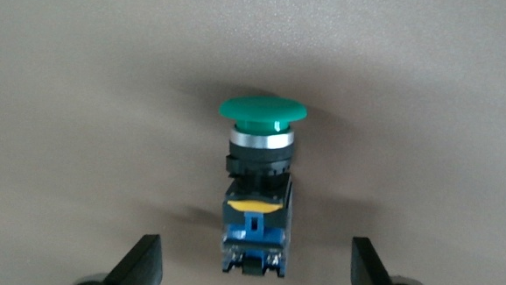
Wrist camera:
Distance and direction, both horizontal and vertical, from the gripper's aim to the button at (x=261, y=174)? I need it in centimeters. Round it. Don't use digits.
Zero centimetres right, four centimetres up

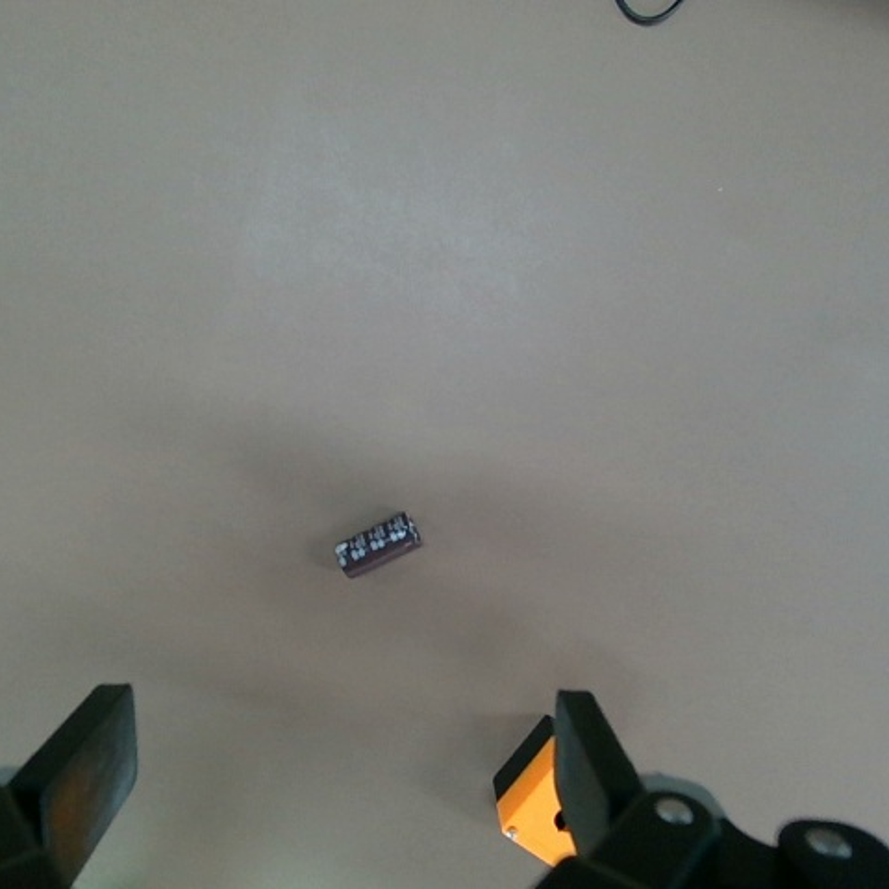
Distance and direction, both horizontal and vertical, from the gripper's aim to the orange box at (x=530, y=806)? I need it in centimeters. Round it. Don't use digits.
Eleven centimetres right, twenty-five centimetres down

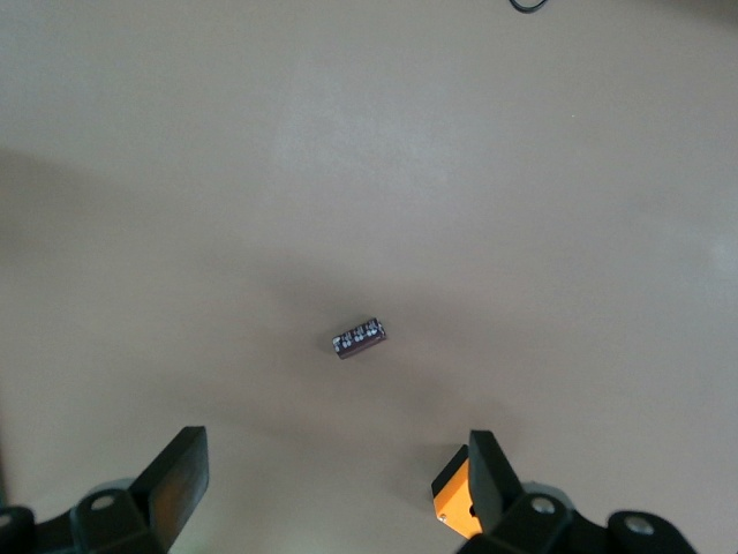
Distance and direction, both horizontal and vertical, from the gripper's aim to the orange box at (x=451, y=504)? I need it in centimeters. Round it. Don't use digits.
Eleven centimetres right, twenty-six centimetres down

